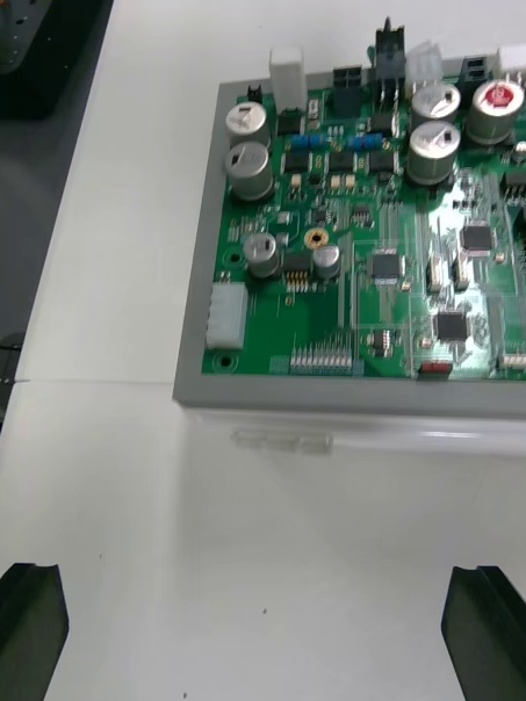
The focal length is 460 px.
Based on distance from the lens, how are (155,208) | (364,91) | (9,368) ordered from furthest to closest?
(9,368)
(155,208)
(364,91)

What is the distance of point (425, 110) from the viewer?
6.90 inches

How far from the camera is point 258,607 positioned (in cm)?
28.0

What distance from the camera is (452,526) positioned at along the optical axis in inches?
10.98

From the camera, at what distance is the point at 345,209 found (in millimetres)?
184

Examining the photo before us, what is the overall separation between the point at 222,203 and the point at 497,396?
132 millimetres

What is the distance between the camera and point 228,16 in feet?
1.59

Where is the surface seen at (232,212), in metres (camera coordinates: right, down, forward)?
(-0.013, -0.058, 0.194)

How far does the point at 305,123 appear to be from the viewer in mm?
205

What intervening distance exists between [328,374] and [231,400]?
0.118 feet

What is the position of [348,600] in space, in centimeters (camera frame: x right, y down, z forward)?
(5.2, 15.3, 27.4)

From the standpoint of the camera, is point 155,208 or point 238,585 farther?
point 155,208

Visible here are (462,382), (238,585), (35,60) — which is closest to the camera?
(462,382)

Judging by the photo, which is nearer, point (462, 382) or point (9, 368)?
point (462, 382)

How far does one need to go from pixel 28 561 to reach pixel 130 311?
0.20m

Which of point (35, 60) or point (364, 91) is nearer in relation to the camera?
point (364, 91)

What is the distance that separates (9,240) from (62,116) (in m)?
0.54

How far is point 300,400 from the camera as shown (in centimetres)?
16.1

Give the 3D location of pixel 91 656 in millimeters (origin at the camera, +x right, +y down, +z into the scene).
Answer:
(-110, 196, 284)

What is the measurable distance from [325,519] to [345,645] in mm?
72

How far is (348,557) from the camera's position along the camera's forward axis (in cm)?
28.2

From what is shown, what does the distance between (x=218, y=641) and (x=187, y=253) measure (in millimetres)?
285

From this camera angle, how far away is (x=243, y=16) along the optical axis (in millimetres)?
479
